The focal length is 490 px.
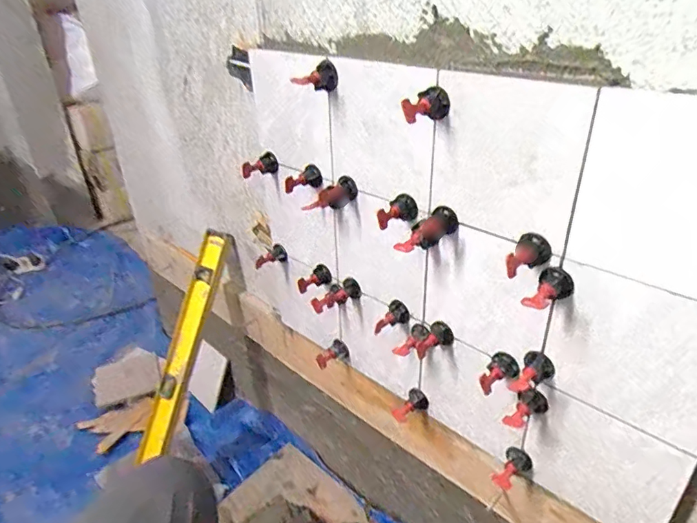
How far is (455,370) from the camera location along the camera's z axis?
0.611m

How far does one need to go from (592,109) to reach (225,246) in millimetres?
680

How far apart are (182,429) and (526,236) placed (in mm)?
871

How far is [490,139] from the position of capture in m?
0.451

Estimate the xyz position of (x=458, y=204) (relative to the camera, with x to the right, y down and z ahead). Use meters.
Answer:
(0.113, -0.059, 0.505)

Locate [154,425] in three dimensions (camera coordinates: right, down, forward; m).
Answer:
(-0.366, 0.309, 0.923)

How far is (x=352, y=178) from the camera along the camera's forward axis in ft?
1.963

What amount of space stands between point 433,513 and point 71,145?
78.64 inches

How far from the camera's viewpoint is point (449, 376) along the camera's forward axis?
2.042 ft

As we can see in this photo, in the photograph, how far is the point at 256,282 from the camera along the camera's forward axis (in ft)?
3.124

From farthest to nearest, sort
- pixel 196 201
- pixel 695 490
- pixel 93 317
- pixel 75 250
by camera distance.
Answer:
pixel 75 250 → pixel 93 317 → pixel 196 201 → pixel 695 490

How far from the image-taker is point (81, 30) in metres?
1.308

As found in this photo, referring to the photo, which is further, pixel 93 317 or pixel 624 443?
pixel 93 317

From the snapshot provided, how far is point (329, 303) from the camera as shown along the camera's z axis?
2.242 ft

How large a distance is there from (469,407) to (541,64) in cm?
40.9

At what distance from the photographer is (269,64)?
2.086 feet

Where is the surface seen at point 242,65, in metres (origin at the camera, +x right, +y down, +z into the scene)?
(-0.142, -0.264, 0.661)

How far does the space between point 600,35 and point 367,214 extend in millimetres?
309

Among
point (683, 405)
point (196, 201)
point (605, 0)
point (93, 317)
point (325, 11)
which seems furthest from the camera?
point (93, 317)

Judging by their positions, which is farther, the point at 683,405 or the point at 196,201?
the point at 196,201

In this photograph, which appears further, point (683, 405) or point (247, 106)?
point (247, 106)

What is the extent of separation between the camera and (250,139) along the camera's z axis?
2.554 feet

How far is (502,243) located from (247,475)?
0.816 metres
